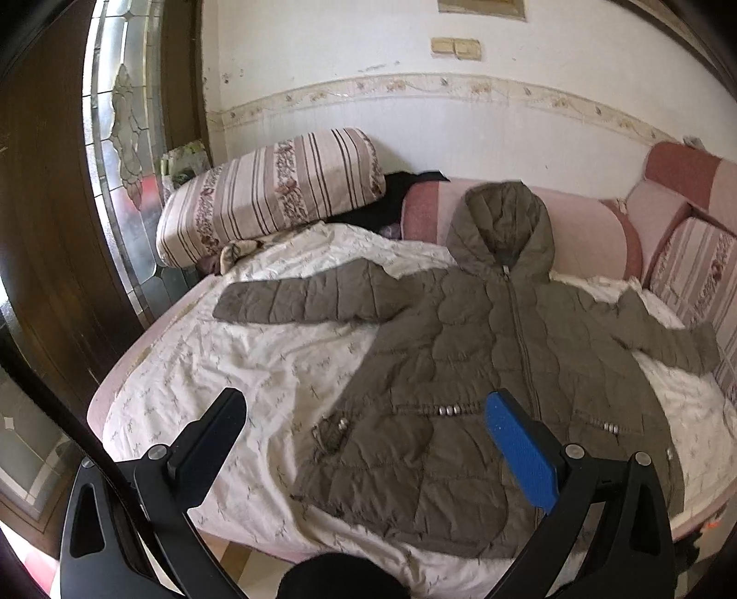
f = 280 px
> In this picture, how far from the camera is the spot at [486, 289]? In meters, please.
0.593
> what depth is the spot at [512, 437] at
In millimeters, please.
83
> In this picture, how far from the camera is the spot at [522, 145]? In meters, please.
0.789
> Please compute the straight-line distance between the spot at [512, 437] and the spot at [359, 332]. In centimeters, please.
44.5
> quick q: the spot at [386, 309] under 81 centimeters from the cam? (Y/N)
Y
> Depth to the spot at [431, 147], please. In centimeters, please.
89.5
